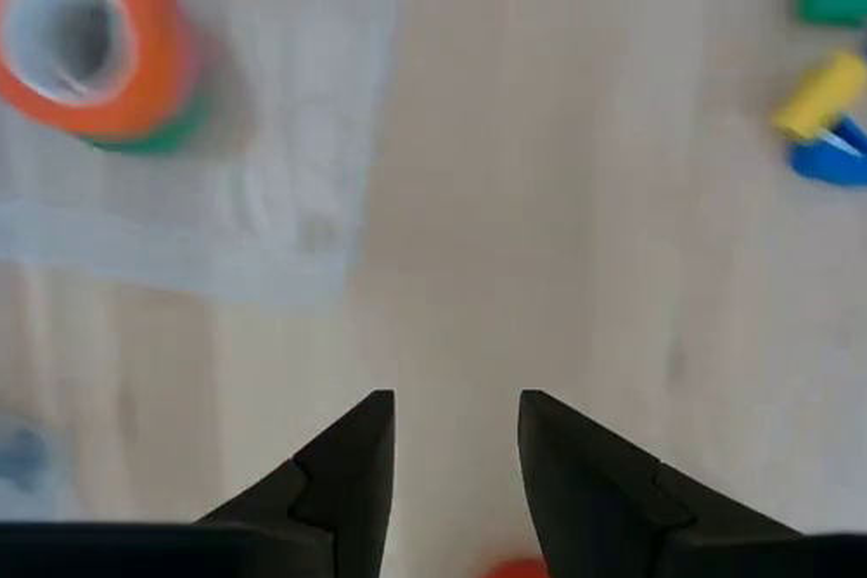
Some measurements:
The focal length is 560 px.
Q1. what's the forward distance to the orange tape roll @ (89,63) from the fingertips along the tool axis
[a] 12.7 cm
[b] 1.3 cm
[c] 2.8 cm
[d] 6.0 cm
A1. [a] 12.7 cm

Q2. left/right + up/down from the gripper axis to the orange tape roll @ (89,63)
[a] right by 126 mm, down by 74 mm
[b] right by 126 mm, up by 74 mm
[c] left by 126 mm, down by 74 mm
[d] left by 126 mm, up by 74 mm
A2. [d] left by 126 mm, up by 74 mm

